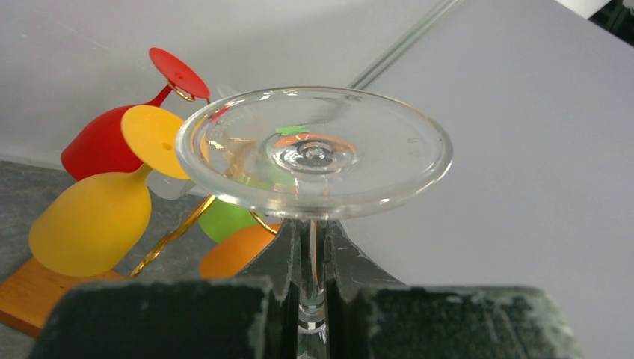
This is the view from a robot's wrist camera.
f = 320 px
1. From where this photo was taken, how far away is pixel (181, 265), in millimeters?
640
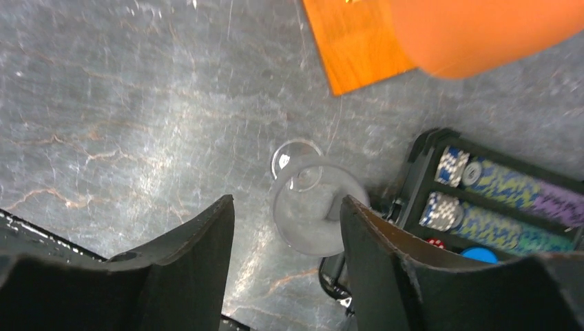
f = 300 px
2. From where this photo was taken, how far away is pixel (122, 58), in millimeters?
348
